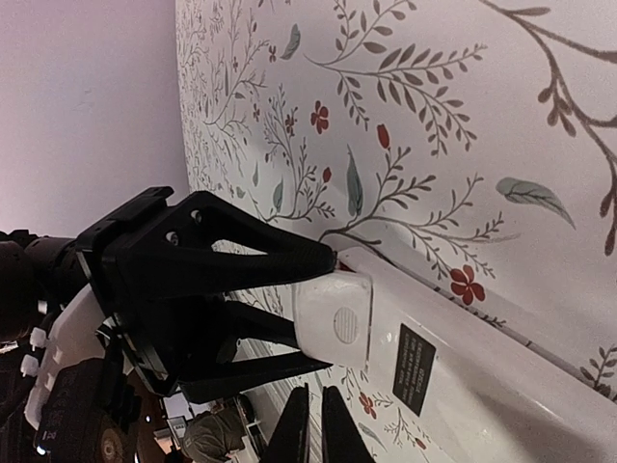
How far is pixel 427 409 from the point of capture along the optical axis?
0.330 ft

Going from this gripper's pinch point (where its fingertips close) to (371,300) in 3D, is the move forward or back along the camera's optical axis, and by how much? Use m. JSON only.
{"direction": "forward", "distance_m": 0.031}

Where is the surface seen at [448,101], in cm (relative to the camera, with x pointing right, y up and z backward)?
(4.2, 3.9, -8.9)

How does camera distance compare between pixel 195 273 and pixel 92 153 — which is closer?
pixel 195 273

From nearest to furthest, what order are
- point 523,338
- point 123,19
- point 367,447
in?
point 367,447
point 523,338
point 123,19

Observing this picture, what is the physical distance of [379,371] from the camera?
127 mm

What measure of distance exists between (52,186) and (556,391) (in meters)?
0.838

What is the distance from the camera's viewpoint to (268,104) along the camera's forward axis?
8.26 inches

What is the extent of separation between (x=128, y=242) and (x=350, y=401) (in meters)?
0.172

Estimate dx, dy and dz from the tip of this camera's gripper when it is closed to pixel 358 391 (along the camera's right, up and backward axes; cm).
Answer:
(2.9, -4.8, -9.5)

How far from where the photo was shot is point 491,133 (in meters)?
0.079

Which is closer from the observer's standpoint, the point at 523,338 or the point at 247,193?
the point at 523,338

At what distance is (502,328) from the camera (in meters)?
0.089

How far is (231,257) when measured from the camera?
11.9 centimetres

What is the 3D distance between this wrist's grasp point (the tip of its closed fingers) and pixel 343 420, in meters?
0.020

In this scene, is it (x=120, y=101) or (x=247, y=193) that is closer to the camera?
(x=247, y=193)

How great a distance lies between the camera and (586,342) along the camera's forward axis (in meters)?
0.062

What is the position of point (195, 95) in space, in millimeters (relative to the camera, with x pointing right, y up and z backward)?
(-170, 199, -439)

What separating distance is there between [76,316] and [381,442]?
0.408 ft

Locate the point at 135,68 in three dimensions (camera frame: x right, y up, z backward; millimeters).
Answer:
(-364, 335, -563)

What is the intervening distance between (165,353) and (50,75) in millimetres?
695

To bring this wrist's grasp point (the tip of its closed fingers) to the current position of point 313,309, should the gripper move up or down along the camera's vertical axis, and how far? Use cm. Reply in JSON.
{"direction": "up", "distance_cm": 2.0}

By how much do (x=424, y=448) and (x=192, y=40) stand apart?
51.9cm

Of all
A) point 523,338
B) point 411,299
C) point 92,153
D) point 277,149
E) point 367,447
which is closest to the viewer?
point 367,447

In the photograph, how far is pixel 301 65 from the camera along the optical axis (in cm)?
15.9

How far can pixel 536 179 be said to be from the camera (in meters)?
0.070

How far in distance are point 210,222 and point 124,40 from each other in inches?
24.96
